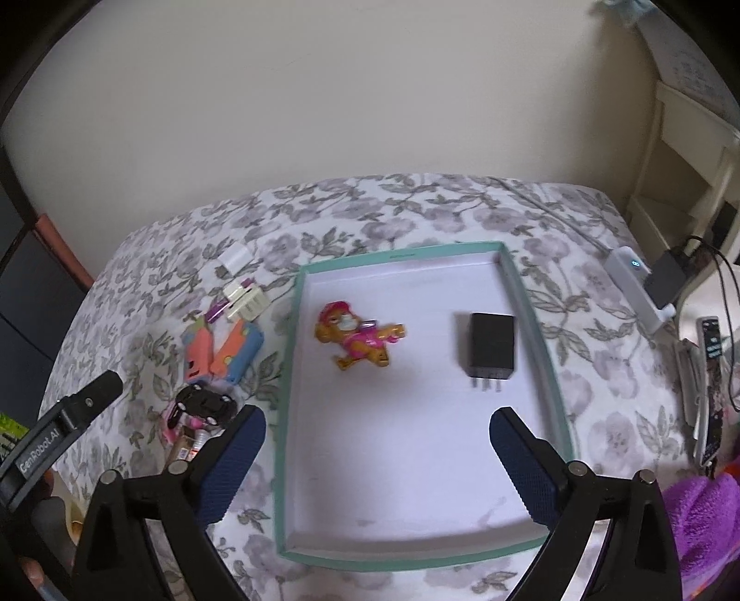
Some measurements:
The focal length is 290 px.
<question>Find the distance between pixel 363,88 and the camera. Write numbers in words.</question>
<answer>three hundred forty-two millimetres</answer>
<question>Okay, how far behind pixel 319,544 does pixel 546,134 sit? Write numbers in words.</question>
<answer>one hundred sixty millimetres</answer>
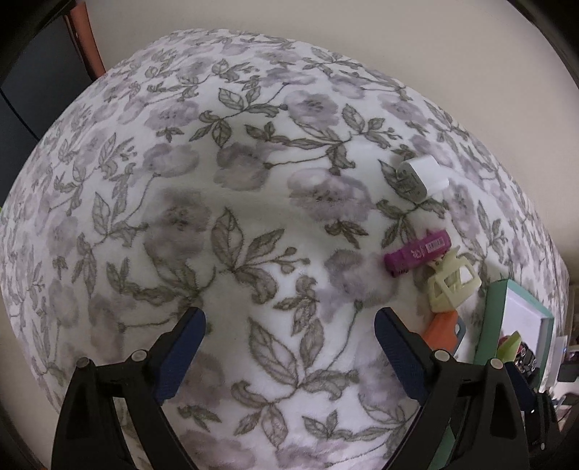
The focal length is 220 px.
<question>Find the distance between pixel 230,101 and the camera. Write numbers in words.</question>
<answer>two hundred thirteen millimetres</answer>
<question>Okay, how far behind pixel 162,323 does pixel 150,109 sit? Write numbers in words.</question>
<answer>sixty-one millimetres</answer>
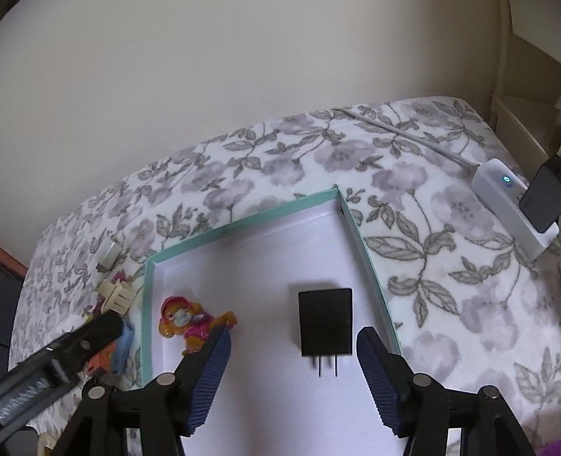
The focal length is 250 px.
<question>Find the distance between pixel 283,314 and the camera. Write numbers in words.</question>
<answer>two hundred thirteen millimetres</answer>
